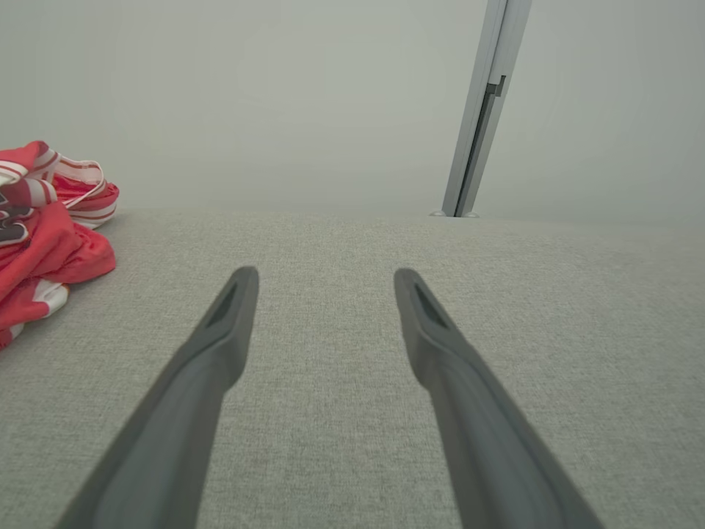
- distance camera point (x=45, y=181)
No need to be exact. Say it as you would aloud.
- Ten inches.
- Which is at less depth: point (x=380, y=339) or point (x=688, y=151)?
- Point (x=380, y=339).
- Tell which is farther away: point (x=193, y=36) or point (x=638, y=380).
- Point (x=193, y=36).
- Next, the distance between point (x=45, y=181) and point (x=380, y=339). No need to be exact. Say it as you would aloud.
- Eleven inches.
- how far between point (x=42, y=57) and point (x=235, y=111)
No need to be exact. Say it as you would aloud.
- Fourteen inches.
